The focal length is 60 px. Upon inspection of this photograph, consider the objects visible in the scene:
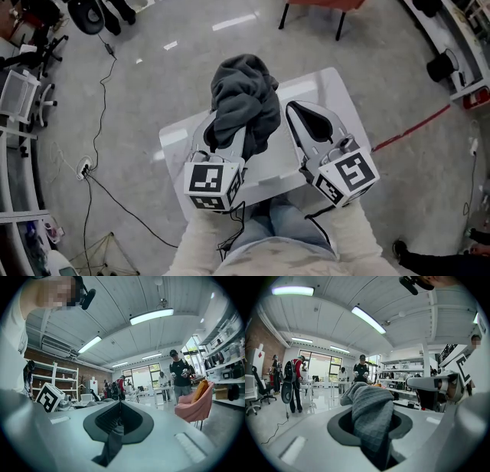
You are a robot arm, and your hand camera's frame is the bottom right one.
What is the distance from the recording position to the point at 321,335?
2004mm

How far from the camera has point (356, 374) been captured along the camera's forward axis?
1485 millimetres

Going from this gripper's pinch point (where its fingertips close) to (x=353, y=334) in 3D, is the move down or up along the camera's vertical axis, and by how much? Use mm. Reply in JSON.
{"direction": "up", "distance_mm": 1867}

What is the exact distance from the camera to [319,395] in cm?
220.1

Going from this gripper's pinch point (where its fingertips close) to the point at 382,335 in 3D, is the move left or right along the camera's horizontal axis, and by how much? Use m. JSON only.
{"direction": "right", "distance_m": 0.538}

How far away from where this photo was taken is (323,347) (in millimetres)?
3349

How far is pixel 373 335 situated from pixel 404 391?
2628 mm

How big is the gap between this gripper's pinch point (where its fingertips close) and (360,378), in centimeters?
156.8

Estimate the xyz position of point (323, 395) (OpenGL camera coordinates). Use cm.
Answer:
(-213.0, -101.2, -224.7)

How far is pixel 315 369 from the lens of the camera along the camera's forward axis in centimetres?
338.6

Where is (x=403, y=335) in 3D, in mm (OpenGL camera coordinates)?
(1492, 1642, -1954)

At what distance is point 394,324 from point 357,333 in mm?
1561

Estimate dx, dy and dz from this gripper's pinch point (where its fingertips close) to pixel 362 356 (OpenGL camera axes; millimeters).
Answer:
(-164, 570, -1458)

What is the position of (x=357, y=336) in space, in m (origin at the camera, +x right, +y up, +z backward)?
(-0.533, 1.790, -2.411)

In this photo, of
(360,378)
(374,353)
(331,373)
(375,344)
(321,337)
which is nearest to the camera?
(360,378)

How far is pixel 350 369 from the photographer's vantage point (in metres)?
4.78

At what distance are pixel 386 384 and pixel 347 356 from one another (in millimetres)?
4151

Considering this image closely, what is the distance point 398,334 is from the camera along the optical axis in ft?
6.40

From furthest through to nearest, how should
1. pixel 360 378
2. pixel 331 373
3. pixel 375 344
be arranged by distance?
pixel 331 373 > pixel 375 344 > pixel 360 378

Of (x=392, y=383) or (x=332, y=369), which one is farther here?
(x=332, y=369)

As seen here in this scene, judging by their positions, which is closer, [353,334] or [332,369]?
[353,334]

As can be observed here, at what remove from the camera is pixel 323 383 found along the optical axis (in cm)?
349.3

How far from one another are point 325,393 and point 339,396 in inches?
36.06

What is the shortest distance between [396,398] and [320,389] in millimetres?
4278

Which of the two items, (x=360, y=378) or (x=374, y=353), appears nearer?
(x=360, y=378)

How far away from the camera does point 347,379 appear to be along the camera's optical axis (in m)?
2.46

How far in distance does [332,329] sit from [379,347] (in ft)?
8.46
